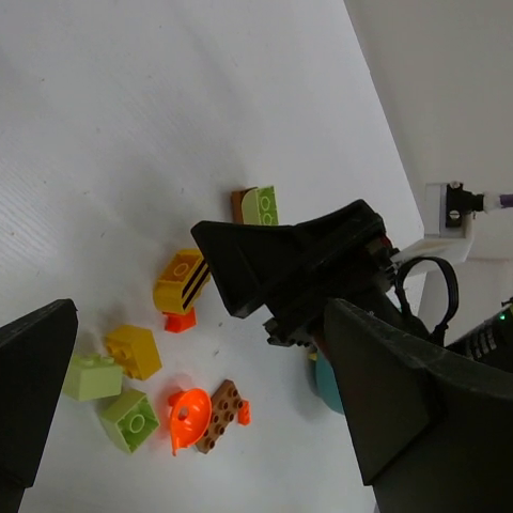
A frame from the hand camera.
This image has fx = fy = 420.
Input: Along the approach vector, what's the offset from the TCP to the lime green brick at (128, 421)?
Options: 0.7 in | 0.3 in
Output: 0.7 in
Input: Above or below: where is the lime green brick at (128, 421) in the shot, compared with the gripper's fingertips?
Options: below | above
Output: below
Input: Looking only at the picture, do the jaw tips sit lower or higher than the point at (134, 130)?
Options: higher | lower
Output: lower
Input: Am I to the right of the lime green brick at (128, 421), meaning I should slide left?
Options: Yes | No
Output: Yes
